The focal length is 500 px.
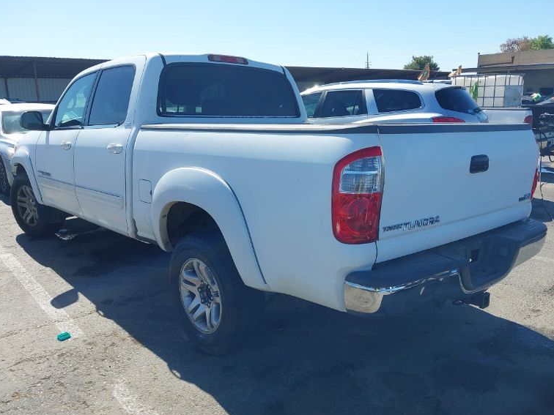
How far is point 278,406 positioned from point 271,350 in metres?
0.70

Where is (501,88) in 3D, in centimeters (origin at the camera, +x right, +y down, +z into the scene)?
(753, -400, 1679)

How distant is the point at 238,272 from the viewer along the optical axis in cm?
326

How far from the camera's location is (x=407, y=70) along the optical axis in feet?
106

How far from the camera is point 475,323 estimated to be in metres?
4.14

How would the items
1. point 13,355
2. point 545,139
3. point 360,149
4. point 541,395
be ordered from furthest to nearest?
point 545,139 > point 13,355 > point 541,395 > point 360,149

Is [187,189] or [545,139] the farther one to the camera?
[545,139]

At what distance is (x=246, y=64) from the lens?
488cm

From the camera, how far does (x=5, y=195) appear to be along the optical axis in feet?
31.6

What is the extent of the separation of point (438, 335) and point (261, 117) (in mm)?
2557

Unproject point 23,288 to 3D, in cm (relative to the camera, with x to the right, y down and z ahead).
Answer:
(-250, 80, 499)

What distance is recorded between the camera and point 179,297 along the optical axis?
380cm

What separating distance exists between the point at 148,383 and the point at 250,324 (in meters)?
0.77

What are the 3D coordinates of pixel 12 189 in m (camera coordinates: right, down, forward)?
(-3.51, -0.24, 6.70)

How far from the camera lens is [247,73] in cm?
488

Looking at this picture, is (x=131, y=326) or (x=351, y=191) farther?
(x=131, y=326)

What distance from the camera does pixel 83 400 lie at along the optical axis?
314 centimetres

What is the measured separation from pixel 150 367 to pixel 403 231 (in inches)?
78.6

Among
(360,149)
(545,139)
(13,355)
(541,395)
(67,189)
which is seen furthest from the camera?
(545,139)

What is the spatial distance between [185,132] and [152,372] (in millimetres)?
1684

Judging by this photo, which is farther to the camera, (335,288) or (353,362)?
(353,362)

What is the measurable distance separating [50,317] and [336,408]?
2671 mm

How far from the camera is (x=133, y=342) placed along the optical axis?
3.88 m
